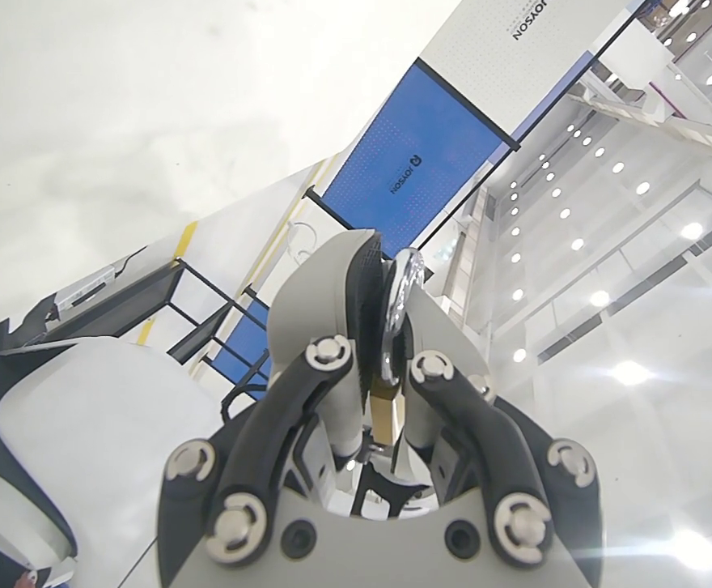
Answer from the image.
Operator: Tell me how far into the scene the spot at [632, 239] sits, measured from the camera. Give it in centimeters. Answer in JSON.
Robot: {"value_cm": 895.6}
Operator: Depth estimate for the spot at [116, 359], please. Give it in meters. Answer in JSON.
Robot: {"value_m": 0.467}
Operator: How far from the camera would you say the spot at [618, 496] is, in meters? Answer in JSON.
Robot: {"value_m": 6.658}
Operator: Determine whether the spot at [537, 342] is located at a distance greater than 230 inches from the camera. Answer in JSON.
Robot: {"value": true}
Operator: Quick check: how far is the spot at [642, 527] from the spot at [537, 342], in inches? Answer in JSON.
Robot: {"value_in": 182.8}
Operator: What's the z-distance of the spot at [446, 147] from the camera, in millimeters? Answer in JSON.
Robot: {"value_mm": 2968}
